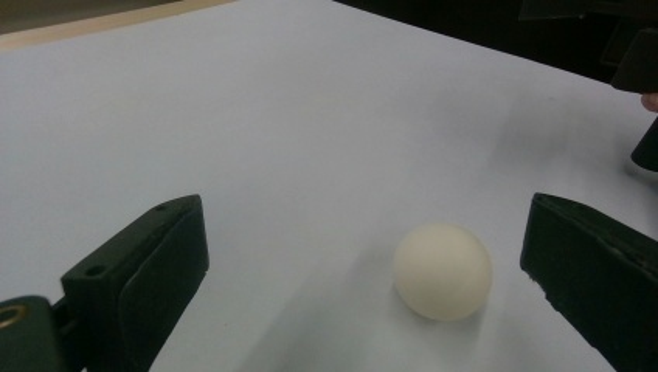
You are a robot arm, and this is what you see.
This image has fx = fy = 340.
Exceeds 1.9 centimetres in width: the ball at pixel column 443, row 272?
Yes.
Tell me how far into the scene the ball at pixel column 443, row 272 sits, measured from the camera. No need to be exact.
About 13 centimetres.
